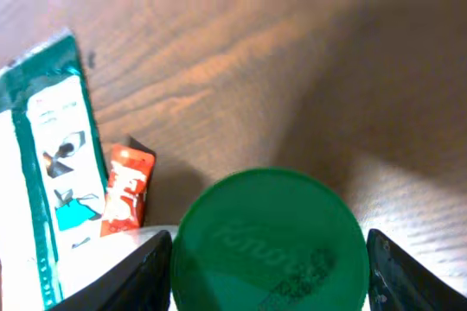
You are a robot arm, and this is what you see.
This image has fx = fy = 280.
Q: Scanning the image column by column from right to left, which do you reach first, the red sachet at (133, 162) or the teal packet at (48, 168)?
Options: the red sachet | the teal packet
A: the red sachet
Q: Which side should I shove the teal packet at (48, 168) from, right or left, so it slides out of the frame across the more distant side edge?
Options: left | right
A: left
